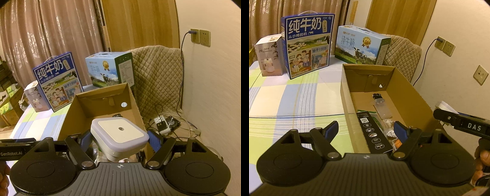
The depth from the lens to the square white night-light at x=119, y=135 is 110 millimetres.
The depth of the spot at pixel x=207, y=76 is 482 millimetres.
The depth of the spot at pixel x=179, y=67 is 690 millimetres.
